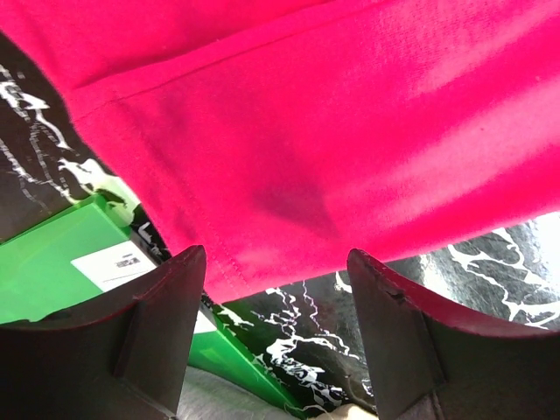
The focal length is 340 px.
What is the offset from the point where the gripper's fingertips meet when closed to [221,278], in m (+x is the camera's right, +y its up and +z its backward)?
(-0.027, -0.013, -0.019)

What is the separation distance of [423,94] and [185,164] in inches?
3.47

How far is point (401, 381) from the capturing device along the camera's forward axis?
3.46 inches

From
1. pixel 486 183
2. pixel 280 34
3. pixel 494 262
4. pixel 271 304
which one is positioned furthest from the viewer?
pixel 271 304

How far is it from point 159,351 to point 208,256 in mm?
68

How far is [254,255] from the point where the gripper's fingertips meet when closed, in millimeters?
15

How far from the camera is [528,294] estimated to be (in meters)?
0.160

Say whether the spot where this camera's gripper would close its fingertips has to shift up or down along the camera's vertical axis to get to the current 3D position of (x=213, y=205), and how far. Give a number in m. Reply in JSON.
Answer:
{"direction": "up", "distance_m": 0.023}

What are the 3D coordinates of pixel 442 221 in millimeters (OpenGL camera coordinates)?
(67, -4, -140)

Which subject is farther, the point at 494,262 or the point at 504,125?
the point at 494,262

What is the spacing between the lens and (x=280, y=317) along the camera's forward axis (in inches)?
7.84

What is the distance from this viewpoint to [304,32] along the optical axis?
10.0cm

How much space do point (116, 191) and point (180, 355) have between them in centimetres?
8.7

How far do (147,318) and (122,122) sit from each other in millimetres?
72

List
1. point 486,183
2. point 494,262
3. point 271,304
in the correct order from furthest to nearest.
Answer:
point 271,304, point 494,262, point 486,183

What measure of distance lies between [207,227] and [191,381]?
0.121 m

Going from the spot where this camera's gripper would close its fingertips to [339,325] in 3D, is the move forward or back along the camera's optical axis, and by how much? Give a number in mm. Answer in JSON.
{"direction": "forward", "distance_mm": 46}

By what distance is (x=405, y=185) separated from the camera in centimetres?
12.9

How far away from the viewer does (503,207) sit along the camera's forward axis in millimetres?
132

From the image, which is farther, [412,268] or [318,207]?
[412,268]

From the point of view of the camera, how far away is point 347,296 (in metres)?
0.180

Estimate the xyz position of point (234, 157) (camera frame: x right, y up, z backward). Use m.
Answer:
(-0.017, 0.021, -0.128)

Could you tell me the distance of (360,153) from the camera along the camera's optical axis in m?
0.122

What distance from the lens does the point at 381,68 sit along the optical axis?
102mm

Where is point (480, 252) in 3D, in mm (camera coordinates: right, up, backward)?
(89, -17, -150)

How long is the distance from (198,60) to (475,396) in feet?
0.371
